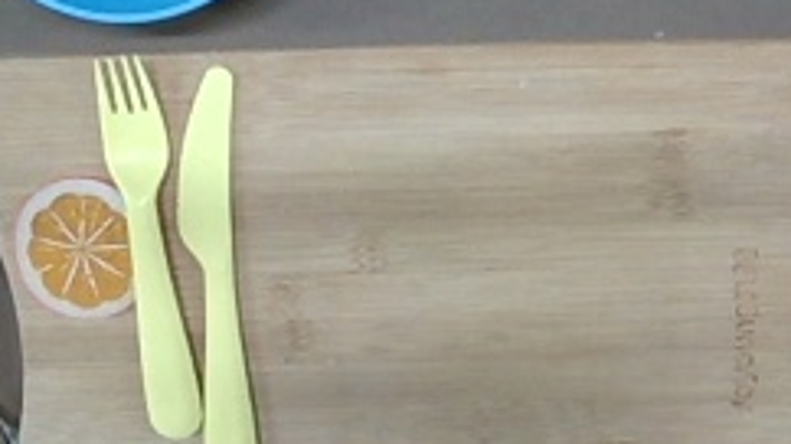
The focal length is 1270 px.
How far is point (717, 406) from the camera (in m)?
0.528
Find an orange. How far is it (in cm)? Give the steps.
Position in the image: (70, 230)
Endpoints: (71, 181), (71, 315)
Size in pixels = 315 - 181 = 134 px
Actual size ≈ 5.5 cm
Distance = focal length · actual size / size in pixels = 1270 · 5.5 / 134 = 52.1 cm
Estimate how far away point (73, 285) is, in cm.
51.4
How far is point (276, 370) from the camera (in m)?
0.524
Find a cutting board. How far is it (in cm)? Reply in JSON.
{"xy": [527, 256], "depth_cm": 51.6}
